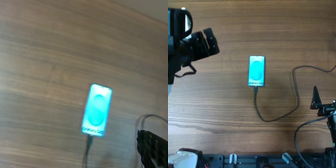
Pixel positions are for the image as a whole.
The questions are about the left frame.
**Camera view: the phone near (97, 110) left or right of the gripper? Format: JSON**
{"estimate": "right"}

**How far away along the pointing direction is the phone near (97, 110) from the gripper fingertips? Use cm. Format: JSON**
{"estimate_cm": 29.5}

